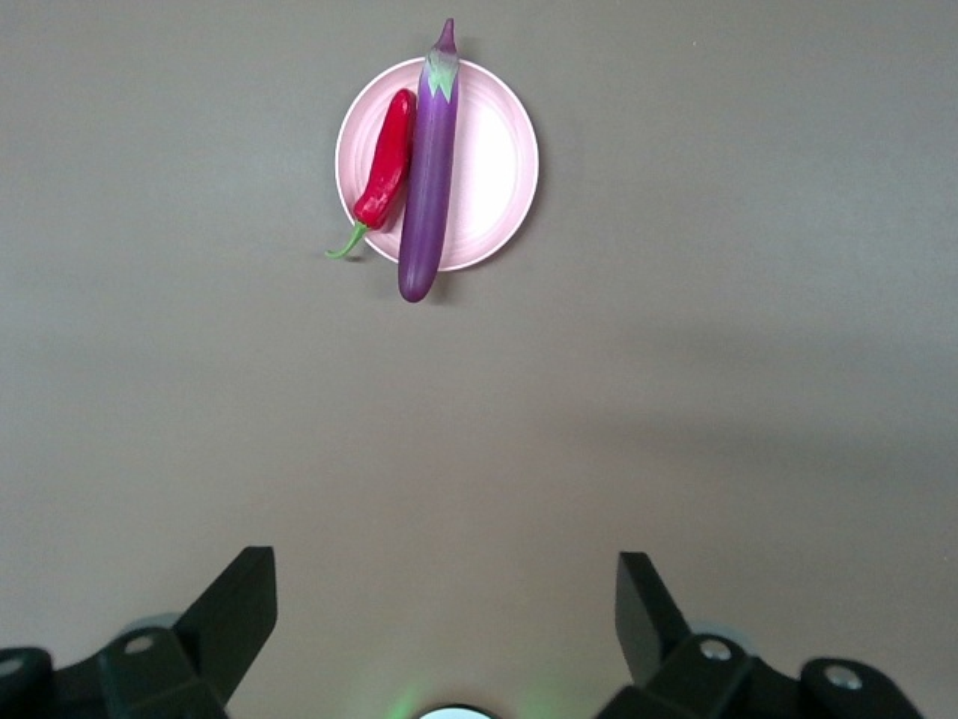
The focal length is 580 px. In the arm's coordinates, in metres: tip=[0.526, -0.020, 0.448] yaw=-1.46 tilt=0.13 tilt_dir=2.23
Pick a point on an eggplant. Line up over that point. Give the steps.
Eggplant: pixel (434, 135)
Where the gripper would land: (521, 358)
Gap right in the image ≈ -0.073 m
Gap up in the image ≈ 0.210 m
Image right, in the arm's axes = (cos(yaw), sin(yaw)) = (cos(-1.46), sin(-1.46)) = (0.111, -0.994)
Image up, in the arm's axes = (-sin(yaw), cos(yaw)) = (0.994, 0.111)
Move = gap right · image right + gap up · image up = -0.073 · (0.111, -0.994) + 0.210 · (0.994, 0.111) = (0.201, 0.096) m
New position = tip + move = (0.526, -0.020) + (0.201, 0.096) = (0.727, 0.076) m
Length of the move = √(0.201² + 0.096²) = 0.223 m
Lined up before the move (within 0.02 m)? 0.223 ≥ 0.02, so no
